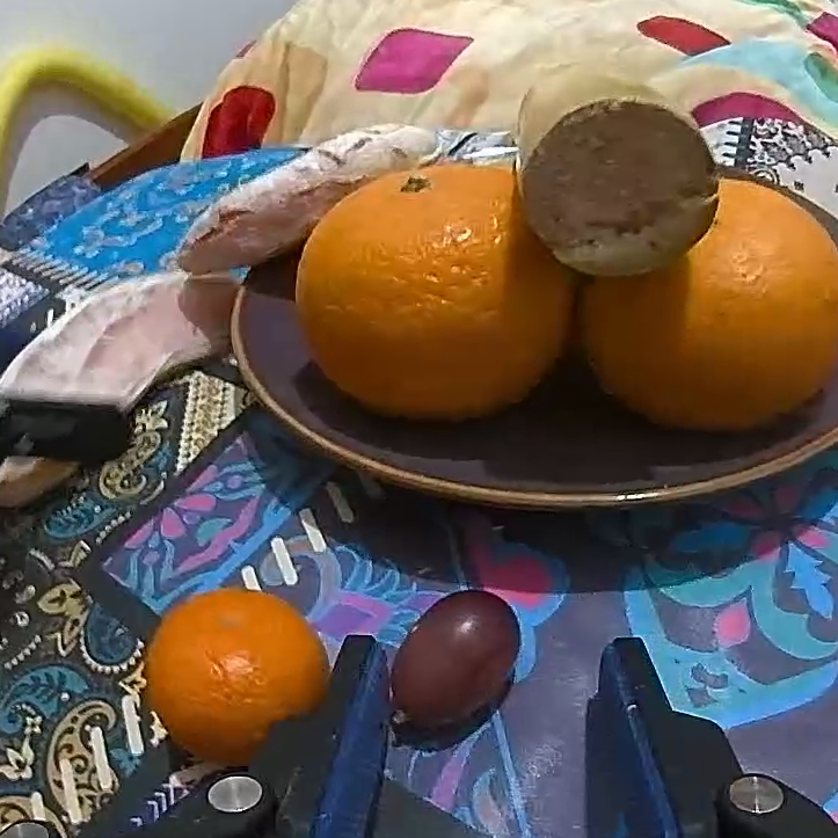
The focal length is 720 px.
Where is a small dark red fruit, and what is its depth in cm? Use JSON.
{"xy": [452, 668], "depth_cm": 11.9}
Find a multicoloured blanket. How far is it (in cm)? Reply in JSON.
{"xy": [504, 4], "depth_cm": 56.0}
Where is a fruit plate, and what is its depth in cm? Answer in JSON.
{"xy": [568, 447], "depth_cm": 16.3}
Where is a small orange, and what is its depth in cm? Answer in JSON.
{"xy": [233, 662], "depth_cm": 11.1}
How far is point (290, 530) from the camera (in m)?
0.165
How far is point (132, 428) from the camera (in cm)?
19.2
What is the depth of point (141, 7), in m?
1.066
